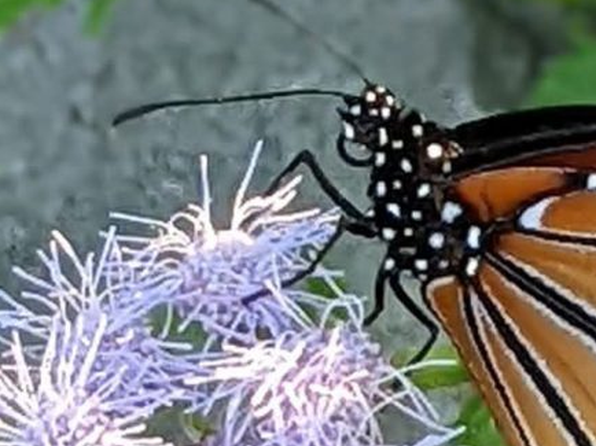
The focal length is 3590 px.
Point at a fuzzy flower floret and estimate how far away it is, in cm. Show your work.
Location: (228, 257)
Edge pixels: (129, 273), (333, 238)
Span in the image = √((333 - 129)² + (273 - 238)²) = 207 px
True span ≈ 1.2 cm
Depth = focal length × true span / span in the image = 3590 × 1.2 / 207 = 20.8 cm
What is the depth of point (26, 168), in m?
0.30
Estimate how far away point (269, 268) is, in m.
0.21
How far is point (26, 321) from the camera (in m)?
0.21
